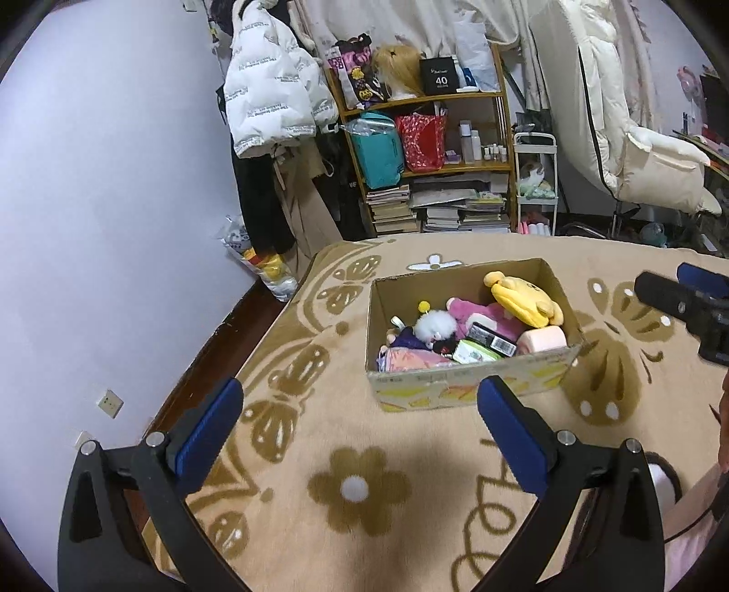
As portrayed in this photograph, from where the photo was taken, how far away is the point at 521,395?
304mm

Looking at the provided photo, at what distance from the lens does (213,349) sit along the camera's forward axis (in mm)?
1144

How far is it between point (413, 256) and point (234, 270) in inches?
38.88

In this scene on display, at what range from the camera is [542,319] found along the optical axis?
0.279 metres

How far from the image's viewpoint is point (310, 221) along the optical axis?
1217 mm

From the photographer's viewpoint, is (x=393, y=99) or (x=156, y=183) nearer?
(x=156, y=183)

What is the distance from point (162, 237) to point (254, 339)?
0.644 metres

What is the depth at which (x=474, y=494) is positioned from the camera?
0.234 meters

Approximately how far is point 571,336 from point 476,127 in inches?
47.69

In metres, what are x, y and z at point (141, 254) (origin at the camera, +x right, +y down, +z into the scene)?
(-0.824, -0.160, 0.813)

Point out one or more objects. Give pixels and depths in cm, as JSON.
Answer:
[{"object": "white fluffy toy", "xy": [435, 324], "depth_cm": 36.0}, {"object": "patterned blanket", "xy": [355, 492], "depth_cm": 26.7}, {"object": "pink plush", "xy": [478, 312], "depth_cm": 35.9}, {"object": "cardboard box", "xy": [471, 380], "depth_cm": 27.2}]

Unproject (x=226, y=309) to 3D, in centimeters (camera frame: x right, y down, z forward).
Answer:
(-64.1, 6.0, 124.2)

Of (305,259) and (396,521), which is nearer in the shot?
(396,521)

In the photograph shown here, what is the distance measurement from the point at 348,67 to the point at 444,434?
1180mm

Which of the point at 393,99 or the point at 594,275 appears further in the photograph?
the point at 393,99

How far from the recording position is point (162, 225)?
0.888m

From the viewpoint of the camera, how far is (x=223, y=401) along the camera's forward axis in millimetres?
85

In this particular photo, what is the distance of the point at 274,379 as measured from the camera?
1.410 feet
